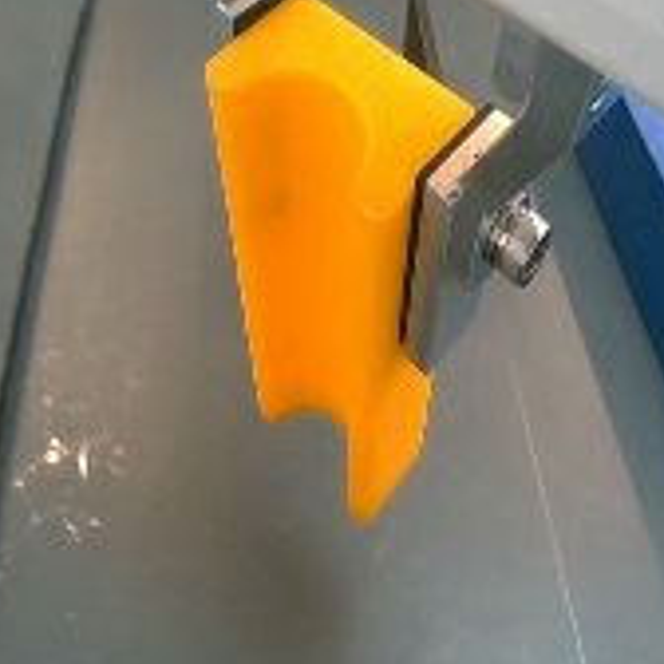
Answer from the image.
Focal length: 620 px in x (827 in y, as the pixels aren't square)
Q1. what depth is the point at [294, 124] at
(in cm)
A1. 13.7cm

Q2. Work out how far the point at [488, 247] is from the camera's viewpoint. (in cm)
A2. 11.9cm

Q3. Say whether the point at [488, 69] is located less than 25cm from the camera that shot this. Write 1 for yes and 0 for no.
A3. 0

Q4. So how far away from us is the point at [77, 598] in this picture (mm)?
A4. 250mm

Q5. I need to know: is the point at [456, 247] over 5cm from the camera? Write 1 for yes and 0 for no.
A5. 1

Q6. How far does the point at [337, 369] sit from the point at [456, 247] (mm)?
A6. 74mm

